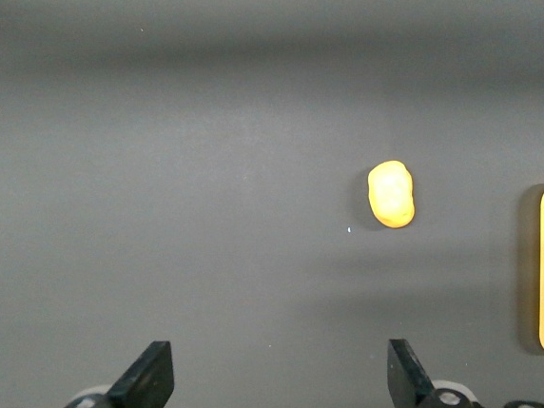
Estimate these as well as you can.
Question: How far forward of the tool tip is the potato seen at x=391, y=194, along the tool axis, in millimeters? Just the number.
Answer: 344

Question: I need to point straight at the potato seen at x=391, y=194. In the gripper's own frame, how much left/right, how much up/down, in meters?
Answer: 0.127 to the right, then 0.073 up

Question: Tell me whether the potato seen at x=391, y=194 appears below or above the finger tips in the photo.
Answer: above

